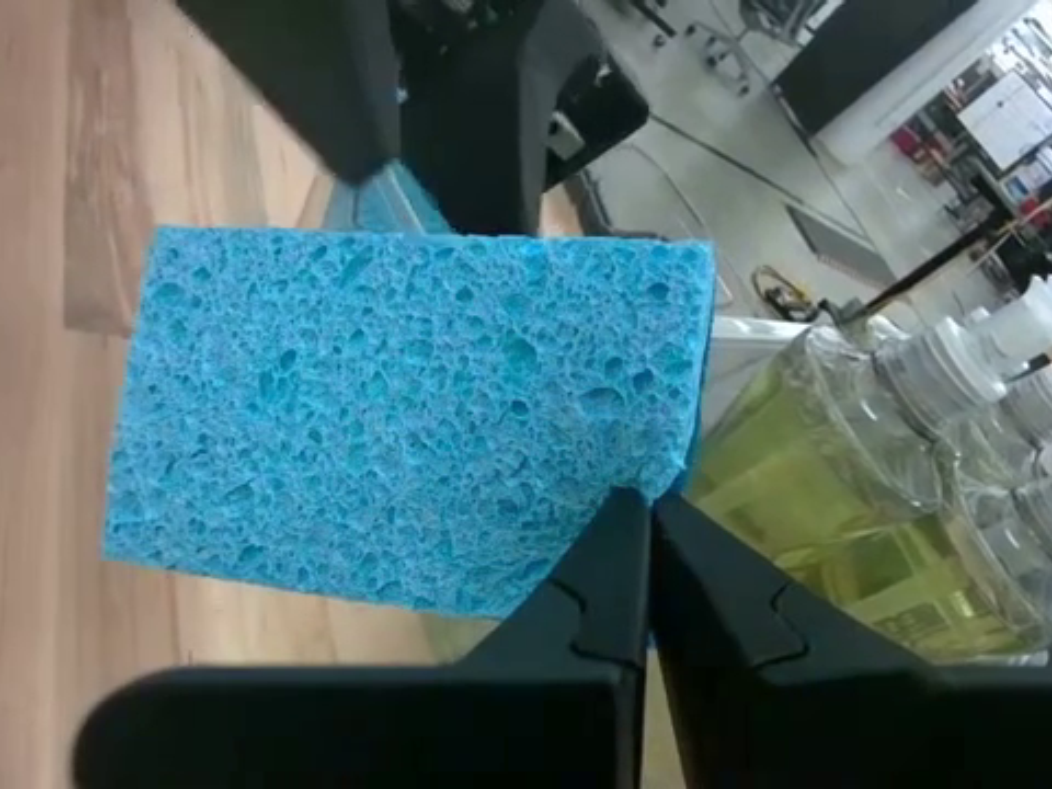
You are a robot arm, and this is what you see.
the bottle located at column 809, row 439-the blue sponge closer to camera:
The blue sponge.
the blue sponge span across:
6.3 cm.
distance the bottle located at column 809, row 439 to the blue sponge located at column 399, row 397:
17.9 cm.
